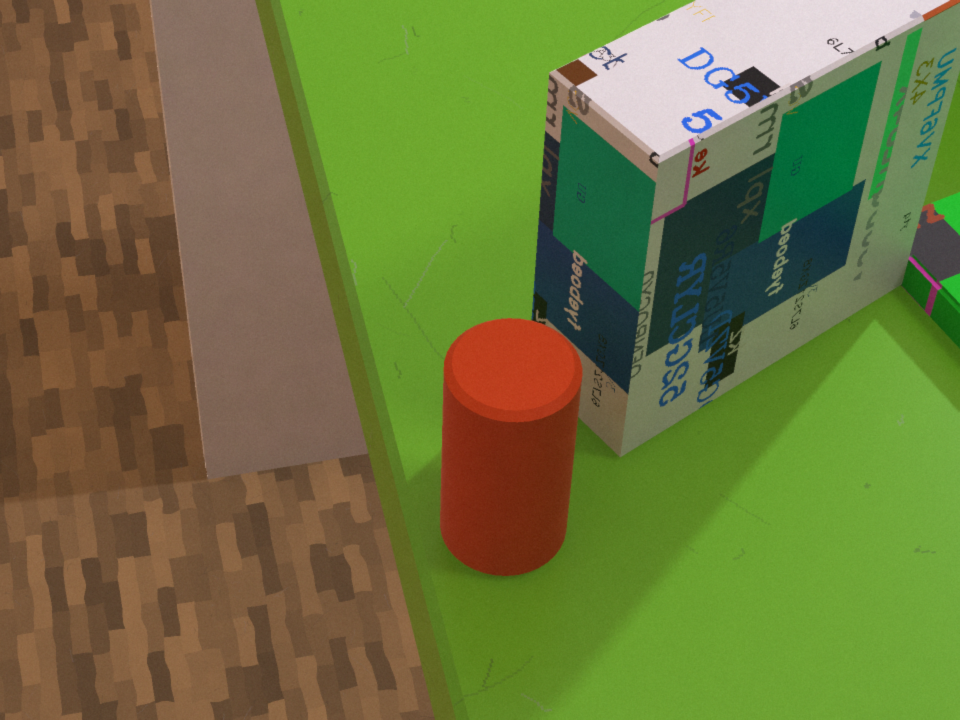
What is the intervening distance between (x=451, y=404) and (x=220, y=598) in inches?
35.00

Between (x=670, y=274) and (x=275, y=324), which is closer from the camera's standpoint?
(x=670, y=274)

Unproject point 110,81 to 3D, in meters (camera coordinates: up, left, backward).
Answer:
(0.215, 0.286, -1.526)

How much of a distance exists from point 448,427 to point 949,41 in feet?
0.394

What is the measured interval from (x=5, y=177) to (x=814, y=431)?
1142 mm

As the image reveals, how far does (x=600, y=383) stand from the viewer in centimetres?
38.4

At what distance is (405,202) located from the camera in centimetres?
43.9

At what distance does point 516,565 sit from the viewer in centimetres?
36.8

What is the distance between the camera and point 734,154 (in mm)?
346

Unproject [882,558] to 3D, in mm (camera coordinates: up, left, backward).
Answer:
(-38, -77, -377)

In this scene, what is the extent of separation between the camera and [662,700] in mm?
355

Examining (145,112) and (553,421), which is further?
(145,112)

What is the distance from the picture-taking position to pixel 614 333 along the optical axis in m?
0.370

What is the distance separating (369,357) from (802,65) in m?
0.112

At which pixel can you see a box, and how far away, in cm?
(732, 191), 35.4 cm

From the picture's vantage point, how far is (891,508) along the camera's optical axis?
1.264 ft

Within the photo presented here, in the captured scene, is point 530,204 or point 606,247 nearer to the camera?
point 606,247

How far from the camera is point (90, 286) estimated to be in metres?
1.379
